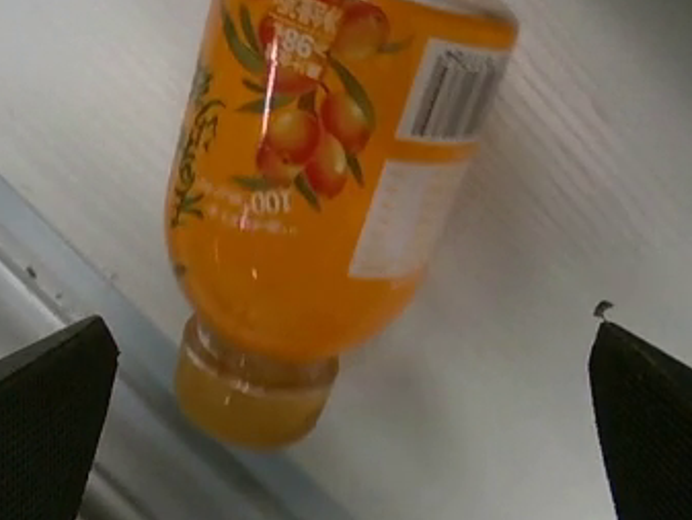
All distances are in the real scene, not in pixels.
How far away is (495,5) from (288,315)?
0.096 m

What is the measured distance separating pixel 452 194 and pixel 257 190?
0.043 metres

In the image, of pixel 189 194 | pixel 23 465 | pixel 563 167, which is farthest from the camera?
pixel 563 167

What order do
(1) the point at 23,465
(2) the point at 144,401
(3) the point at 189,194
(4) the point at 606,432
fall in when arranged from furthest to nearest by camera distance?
(2) the point at 144,401
(3) the point at 189,194
(4) the point at 606,432
(1) the point at 23,465

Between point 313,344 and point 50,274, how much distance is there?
0.099 m

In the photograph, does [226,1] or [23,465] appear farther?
[226,1]

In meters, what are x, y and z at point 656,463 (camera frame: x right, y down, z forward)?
(0.044, 0.029, 0.113)

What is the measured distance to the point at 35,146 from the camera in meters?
0.228

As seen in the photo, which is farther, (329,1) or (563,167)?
(563,167)

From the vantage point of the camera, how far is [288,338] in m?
0.173

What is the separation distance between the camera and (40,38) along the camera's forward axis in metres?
0.221

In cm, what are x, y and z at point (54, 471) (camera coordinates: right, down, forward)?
(-4.6, 3.3, 12.9)

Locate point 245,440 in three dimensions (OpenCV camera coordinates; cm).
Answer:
(-2.4, 4.4, 19.9)

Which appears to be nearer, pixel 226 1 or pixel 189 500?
pixel 226 1

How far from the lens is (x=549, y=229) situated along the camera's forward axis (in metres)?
0.219

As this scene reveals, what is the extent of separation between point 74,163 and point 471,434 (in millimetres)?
136

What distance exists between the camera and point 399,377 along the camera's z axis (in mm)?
231

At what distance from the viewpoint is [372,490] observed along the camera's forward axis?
0.239m

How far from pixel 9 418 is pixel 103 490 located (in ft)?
0.474

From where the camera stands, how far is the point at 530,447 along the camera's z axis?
0.760ft

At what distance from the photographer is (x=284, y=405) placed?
0.195m

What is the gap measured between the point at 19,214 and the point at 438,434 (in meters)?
0.136

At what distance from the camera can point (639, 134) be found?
21.2 cm
